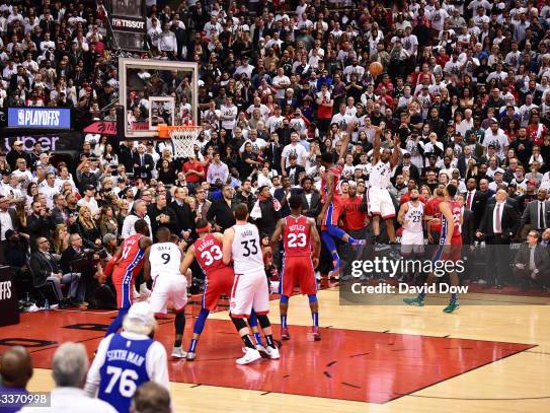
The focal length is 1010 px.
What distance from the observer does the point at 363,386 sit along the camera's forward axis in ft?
39.9

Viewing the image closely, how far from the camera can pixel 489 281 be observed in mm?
20167

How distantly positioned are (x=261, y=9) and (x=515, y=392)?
22.8 meters

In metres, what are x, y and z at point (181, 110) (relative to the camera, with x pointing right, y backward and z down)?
(-1.87, -20.25, -1.93)

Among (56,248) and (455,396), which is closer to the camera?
(455,396)

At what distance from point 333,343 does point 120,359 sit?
310 inches

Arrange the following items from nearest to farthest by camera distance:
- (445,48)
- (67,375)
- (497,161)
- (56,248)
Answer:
(67,375) → (56,248) → (497,161) → (445,48)

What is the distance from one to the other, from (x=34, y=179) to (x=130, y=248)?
7.77m

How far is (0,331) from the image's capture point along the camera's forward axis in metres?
15.9

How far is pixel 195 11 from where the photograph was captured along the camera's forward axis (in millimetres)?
31397

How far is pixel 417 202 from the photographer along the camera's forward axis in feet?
60.8

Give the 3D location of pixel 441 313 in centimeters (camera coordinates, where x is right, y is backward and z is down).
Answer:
(290, -1755, 186)

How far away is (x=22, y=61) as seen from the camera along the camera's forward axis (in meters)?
27.9

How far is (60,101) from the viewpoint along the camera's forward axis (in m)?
25.4

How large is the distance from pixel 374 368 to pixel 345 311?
4688mm

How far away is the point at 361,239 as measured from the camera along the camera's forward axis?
2039 centimetres

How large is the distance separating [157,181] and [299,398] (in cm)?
1128

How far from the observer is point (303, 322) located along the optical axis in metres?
16.6

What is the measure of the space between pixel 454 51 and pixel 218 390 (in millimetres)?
18903

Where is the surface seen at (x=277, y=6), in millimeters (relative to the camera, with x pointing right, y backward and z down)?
(67, -33282, -6593)

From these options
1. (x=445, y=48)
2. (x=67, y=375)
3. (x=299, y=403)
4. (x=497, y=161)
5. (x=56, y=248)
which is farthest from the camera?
(x=445, y=48)

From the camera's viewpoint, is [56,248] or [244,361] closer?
[244,361]

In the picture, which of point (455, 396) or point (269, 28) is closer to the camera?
point (455, 396)
